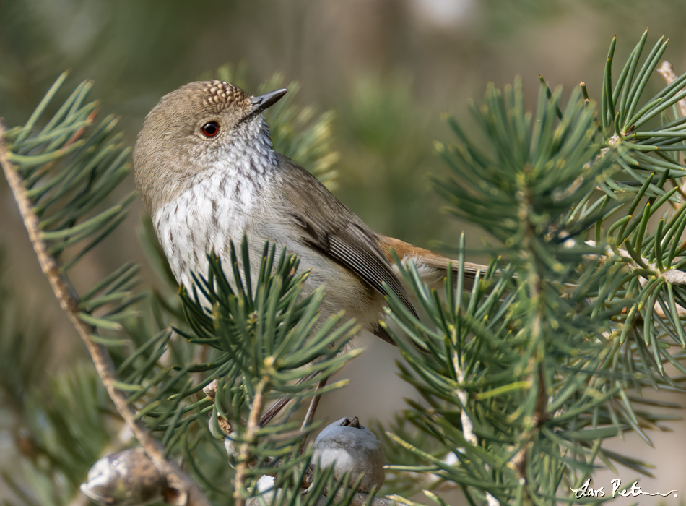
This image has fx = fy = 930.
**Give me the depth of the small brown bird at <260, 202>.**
The depth is 21 cm.

